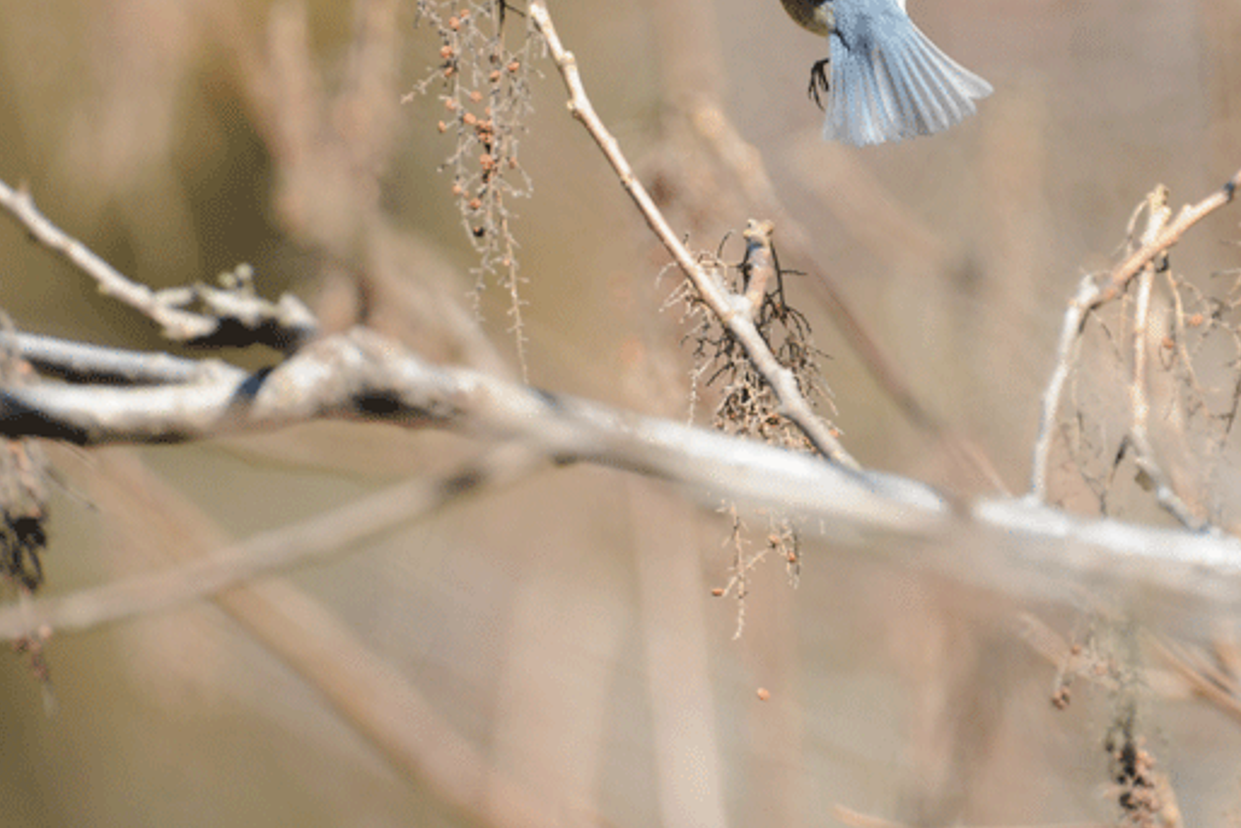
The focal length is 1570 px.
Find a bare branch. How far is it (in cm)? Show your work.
Pixel: (682, 254)
Edges: (527, 8), (846, 467)
Size in pixels = √((846 − 527)² + (467 − 8)²) = 559 px
Physical size ≈ 15.6 cm
Distance from the camera = focal length × physical size / size in pixels = 1570 × 15.6 / 559 = 43.8 cm
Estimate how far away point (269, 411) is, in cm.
41.5
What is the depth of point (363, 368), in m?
0.421
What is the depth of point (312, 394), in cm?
41.7
